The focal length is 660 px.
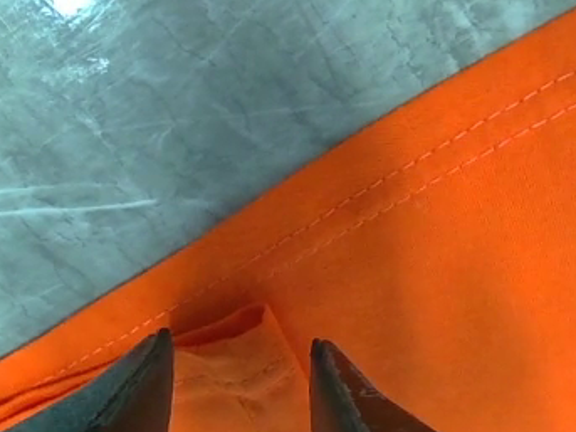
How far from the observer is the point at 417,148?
140 mm

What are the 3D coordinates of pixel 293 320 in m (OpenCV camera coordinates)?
(0.001, 0.025, 0.159)

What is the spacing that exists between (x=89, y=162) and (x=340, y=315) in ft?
0.223

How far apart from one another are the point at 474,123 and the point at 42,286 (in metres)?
0.103

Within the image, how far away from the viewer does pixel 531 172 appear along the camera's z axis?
0.143m

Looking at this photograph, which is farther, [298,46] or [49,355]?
[49,355]

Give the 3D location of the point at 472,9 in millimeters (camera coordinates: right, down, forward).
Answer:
(35, -39, 130)

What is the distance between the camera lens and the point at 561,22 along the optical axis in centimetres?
13.1

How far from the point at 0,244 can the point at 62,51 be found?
0.048 metres

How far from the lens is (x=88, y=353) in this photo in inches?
6.27

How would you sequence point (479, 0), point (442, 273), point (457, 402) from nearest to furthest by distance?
point (479, 0)
point (442, 273)
point (457, 402)

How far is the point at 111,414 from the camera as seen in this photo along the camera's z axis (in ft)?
0.307

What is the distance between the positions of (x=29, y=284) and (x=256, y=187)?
0.193 ft

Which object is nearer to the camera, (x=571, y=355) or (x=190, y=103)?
(x=190, y=103)

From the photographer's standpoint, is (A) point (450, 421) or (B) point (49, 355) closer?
(B) point (49, 355)

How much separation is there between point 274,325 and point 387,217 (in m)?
0.038

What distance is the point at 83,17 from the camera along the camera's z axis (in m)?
0.125

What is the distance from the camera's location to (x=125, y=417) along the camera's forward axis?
0.096 meters

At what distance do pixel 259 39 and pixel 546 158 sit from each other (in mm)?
65

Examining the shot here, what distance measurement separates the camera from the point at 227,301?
155 millimetres

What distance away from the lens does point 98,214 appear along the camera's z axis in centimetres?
14.4

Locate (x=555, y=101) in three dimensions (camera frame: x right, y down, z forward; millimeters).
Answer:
(54, -23, 137)

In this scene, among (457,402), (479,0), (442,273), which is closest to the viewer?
(479,0)
